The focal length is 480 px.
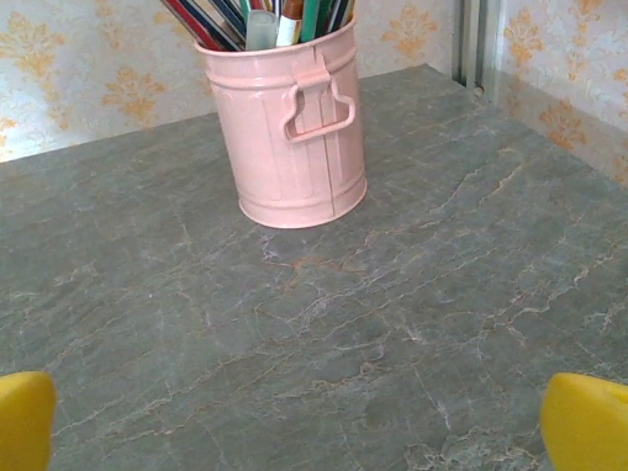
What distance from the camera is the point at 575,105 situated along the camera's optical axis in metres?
0.410

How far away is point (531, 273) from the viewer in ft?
0.836

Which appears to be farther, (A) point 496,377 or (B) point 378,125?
(B) point 378,125

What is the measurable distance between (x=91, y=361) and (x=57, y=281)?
81 mm

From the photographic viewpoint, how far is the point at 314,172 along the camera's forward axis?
284 mm

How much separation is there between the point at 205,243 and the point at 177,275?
0.031 m

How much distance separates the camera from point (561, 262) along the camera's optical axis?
10.18 inches

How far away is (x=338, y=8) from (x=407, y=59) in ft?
0.966

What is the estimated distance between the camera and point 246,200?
0.318 m

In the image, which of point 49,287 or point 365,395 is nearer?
point 365,395

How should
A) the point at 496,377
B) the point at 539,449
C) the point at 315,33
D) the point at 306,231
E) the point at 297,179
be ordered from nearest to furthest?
the point at 539,449 < the point at 496,377 < the point at 315,33 < the point at 297,179 < the point at 306,231

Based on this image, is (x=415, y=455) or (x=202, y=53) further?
(x=202, y=53)

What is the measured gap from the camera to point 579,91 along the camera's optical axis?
0.401m

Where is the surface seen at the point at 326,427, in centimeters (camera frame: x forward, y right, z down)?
(20.1, 0.5, 7.9)

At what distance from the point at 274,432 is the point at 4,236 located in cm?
27.0

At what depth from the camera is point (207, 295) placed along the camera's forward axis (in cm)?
27.1

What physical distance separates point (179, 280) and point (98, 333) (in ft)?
0.172

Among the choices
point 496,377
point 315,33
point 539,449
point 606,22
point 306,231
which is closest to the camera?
point 539,449

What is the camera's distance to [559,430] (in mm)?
91

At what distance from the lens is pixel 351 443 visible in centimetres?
19.4

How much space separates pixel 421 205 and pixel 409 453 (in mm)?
166

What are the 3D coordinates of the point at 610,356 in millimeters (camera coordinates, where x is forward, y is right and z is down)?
(211, 126, 52)

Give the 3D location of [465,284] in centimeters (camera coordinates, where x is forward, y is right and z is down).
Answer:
(25.5, 7.9, 2.5)
